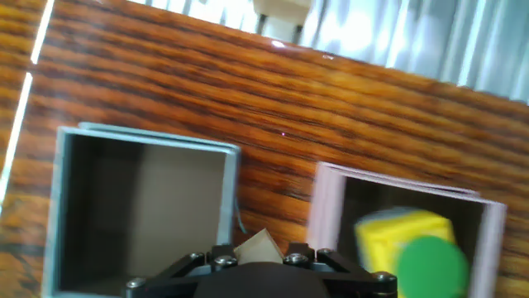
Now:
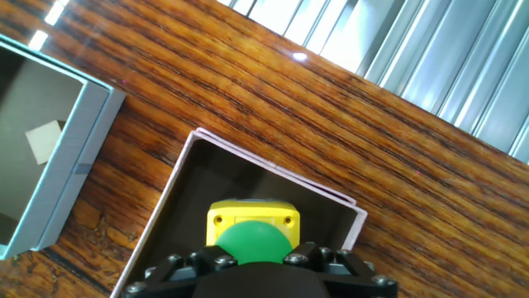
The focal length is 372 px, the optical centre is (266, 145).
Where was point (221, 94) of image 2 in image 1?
[325, 126]
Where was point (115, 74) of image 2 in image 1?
[231, 132]
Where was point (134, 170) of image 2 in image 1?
[268, 211]
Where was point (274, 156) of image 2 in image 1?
[385, 168]
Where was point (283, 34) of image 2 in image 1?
[365, 59]
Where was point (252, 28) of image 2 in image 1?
[337, 62]
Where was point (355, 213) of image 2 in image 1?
[484, 204]
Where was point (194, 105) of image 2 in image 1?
[304, 141]
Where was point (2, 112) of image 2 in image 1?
[144, 189]
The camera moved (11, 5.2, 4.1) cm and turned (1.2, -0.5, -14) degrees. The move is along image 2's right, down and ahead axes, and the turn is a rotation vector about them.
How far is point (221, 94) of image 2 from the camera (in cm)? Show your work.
Match in image 1: (325, 126)
Lens distortion: small
With the camera's turn undone = (325, 126) rotated by (-1.2, 0.5, 14) degrees = (330, 149)
Parallax in x = 330 − 221 = 109 px
Pixels from centre = 330 − 266 = 64 px
Depth = (focal length × move right − pixels from centre × move ahead) ÷ parallax = (372 × 11 − 64 × 4.1) ÷ 109 = (4092 − 262.4) ÷ 109 = 3829.6 ÷ 109 = 35.1 cm
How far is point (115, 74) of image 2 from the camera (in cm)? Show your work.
Match in image 1: (231, 132)
Lens distortion: small
With the camera's turn undone = (231, 132) rotated by (-1.2, 0.5, 14) degrees = (237, 132)
Parallax in x = 237 − 115 = 122 px
Pixels from centre = 237 − 266 = -29 px
Depth = (focal length × move right − pixels from centre × move ahead) ÷ parallax = (372 × 11 − (-29) × 4.1) ÷ 122 = (4092 − (-118.9)) ÷ 122 = 4210.9 ÷ 122 = 34.5 cm
